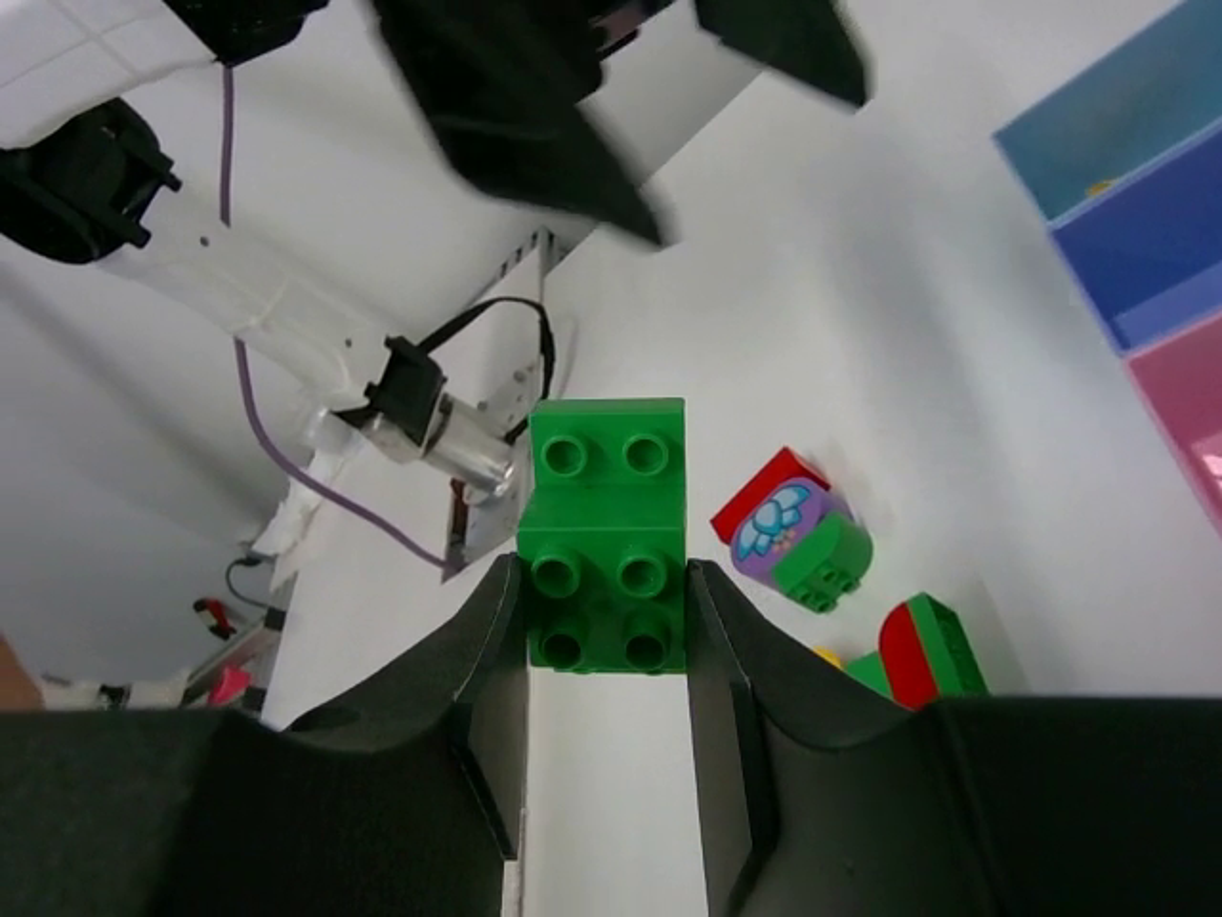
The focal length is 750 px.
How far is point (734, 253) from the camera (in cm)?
59.4
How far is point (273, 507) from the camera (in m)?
1.363
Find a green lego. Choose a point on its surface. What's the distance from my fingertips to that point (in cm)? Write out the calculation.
Where the fingertips would meet: at (610, 577), depth: about 14.9 cm
Green lego: at (610, 524), depth: about 13.8 cm
Forward = object depth - fingertip depth = 13.8 - 14.9 = -1.1 cm
Right of the fingertips: about 0.0 cm
Down from the fingertips: about -1.1 cm
Straight-line distance = sqrt(forward^2 + right^2 + down^2) = sqrt((-1.1)^2 + 0.0^2 + (-1.1)^2) = 1.6 cm
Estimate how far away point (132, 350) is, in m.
1.059
